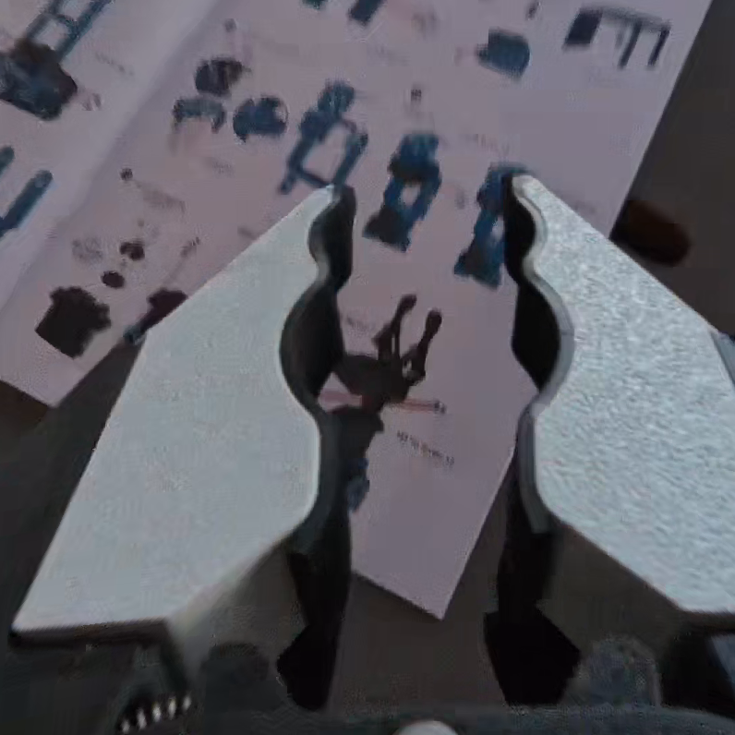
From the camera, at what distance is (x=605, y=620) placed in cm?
7.1

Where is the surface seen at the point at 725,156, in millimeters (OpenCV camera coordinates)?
(143, -84, 274)

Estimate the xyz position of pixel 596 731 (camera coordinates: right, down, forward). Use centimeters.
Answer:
(1.6, 2.5, 5.5)

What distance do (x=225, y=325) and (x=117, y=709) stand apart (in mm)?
47

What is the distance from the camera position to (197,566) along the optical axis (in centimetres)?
7.3

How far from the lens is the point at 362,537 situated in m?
0.266

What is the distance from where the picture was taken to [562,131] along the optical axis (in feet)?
0.951

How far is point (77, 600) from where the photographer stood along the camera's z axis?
72mm

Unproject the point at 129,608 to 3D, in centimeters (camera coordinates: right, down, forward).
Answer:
(-2.0, 2.0, 7.0)

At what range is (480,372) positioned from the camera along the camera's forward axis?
272 mm

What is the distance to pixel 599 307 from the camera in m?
0.097

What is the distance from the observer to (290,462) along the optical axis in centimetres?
8.2

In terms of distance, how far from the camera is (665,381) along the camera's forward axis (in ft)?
0.282
